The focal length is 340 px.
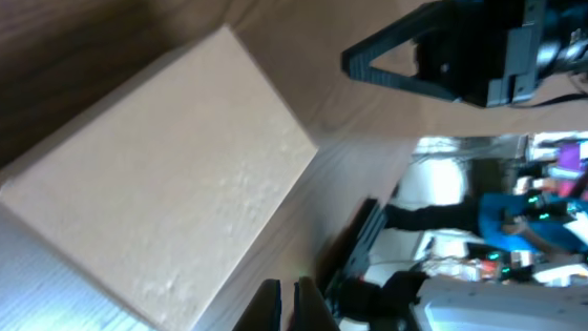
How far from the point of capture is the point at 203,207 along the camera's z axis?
25.7 centimetres

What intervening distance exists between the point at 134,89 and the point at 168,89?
23 mm

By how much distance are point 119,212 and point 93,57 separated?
0.527 feet

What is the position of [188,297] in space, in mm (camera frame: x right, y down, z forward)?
(-77, 96, 242)

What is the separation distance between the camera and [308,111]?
521 millimetres

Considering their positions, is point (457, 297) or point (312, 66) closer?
point (457, 297)

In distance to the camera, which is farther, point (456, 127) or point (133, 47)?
point (456, 127)

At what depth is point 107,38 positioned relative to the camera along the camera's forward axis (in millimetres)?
299

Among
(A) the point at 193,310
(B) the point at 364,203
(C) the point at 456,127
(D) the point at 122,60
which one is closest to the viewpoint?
(A) the point at 193,310

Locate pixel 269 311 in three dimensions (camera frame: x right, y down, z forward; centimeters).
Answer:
(-0.5, 3.2, 7.3)

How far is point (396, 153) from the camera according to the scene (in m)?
0.769

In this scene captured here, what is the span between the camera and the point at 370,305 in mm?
498

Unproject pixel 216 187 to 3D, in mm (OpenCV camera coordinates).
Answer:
(-61, 17, 267)

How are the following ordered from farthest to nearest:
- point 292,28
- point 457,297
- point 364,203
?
point 364,203 > point 292,28 > point 457,297

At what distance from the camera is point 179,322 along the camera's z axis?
0.235 meters

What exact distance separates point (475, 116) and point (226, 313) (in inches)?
30.65

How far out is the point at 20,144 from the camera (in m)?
0.250

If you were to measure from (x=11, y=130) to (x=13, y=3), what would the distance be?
0.094 metres

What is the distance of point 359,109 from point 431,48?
1.331 ft

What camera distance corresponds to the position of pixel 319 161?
1.788 ft

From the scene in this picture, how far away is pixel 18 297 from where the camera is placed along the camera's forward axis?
0.249 m

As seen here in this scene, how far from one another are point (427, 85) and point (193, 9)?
0.865ft

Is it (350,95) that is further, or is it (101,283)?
(350,95)
